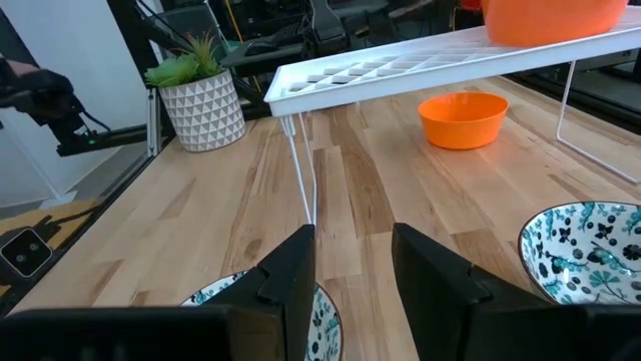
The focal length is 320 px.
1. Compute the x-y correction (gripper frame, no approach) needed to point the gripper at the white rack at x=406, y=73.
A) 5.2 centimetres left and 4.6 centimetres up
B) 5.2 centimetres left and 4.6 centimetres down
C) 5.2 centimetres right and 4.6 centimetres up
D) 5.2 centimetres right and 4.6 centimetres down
C) 5.2 centimetres right and 4.6 centimetres up
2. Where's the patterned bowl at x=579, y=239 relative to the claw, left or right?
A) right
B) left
A) right
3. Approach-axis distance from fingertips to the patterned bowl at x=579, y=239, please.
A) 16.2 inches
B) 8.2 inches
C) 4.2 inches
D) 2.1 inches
C) 4.2 inches
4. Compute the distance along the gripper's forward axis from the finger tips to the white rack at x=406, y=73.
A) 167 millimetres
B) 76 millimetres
A) 167 millimetres
